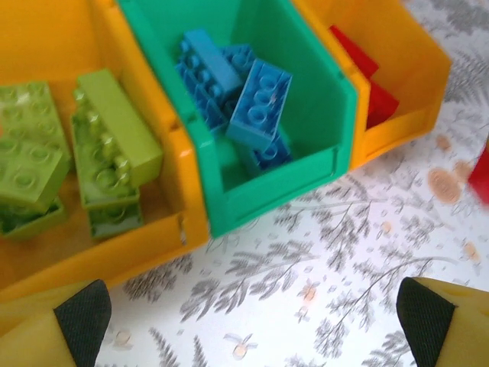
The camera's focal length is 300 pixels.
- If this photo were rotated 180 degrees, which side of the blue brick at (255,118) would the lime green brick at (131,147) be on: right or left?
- right
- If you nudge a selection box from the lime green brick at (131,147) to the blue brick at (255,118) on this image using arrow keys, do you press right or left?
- right
